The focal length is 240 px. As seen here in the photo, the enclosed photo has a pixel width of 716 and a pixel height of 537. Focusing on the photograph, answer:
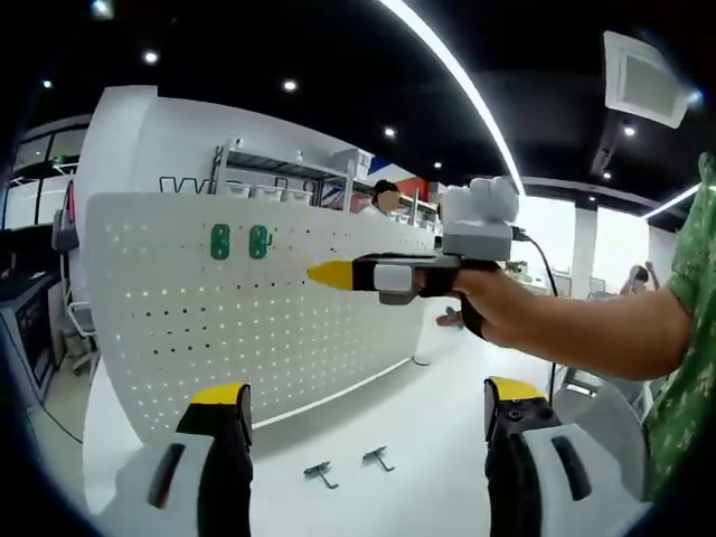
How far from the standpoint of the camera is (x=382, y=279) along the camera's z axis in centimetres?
19.4

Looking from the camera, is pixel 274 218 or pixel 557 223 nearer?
pixel 274 218

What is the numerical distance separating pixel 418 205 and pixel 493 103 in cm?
237.9

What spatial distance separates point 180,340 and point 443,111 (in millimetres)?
3534

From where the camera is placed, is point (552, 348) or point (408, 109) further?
point (408, 109)

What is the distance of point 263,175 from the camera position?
2.481m

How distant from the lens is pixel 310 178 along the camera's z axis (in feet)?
9.477

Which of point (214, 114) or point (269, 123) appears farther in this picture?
point (269, 123)

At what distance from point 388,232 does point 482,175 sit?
5402 mm

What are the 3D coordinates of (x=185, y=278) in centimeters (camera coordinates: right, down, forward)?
(-21.5, 0.5, 22.6)

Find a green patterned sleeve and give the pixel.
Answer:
(690, 269)

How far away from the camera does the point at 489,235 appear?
0.175m

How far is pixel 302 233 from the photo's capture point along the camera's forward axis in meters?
0.338

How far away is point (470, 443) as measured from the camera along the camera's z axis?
318mm

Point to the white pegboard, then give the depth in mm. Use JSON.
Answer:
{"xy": [168, 324], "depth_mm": 214}

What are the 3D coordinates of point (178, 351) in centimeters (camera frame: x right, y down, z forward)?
(-24.0, 10.1, 22.5)

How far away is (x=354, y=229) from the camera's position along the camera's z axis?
1.345 feet

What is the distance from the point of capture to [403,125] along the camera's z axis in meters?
3.147

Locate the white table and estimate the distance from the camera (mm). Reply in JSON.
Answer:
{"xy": [435, 432], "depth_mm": 358}

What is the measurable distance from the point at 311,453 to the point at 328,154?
348.3cm
